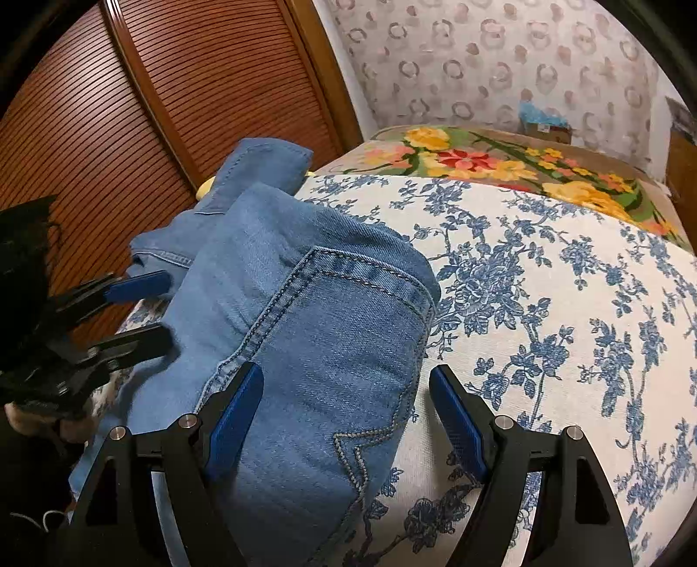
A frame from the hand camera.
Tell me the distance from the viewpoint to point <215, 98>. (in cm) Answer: About 66.7 centimeters.
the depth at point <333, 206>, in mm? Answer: 314 millimeters or so.
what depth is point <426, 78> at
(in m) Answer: Depth: 1.381 meters.
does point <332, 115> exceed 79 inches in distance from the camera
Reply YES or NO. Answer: NO
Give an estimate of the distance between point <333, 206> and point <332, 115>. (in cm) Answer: Straight line: 108.2 centimeters.
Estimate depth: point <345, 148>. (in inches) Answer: Close to 48.9 inches.
